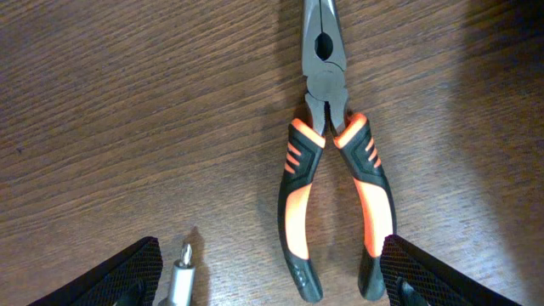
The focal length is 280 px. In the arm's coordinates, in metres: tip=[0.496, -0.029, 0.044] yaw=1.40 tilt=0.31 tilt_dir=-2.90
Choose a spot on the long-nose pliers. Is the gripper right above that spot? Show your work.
Long-nose pliers: pixel (324, 56)
Going straight down, the gripper lands at: (279, 213)
Gap right in the picture ≈ 0.018 m
Gap up in the picture ≈ 0.070 m
Picture right, in the arm's axes = (cos(yaw), sin(yaw)) = (cos(1.40), sin(1.40)) = (0.170, 0.985)
Picture up, in the arm's axes = (-sin(yaw), cos(yaw)) = (-0.985, 0.170)
Move = gap right · picture right + gap up · picture up = 0.018 · (0.170, 0.985) + 0.070 · (-0.985, 0.170) = (-0.066, 0.030) m
Target = tip + move = (0.496, -0.029) + (-0.066, 0.030) = (0.430, 0.001) m
Distance to move = √((-0.066)² + 0.030²) = 0.072 m
Lined up (within 0.02 m)? 0.072 ≥ 0.02, so no
